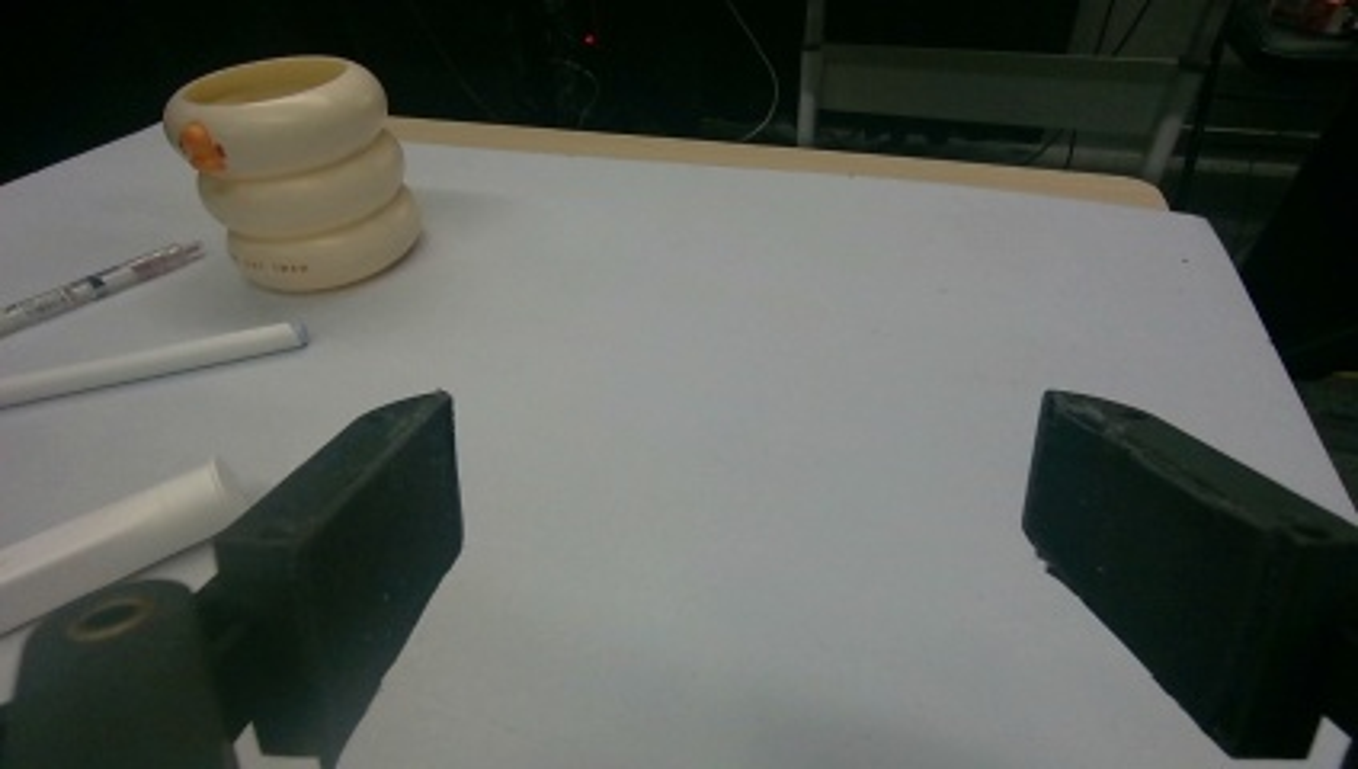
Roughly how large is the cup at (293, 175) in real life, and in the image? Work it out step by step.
Real size ≈ 12.6 cm
Edge pixels: (258, 61), (329, 288)
Apparent size = √((329 - 258)² + (288 - 61)²) = 238 px
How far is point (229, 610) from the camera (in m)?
0.061
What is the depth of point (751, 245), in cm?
38.8
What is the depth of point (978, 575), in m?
0.220
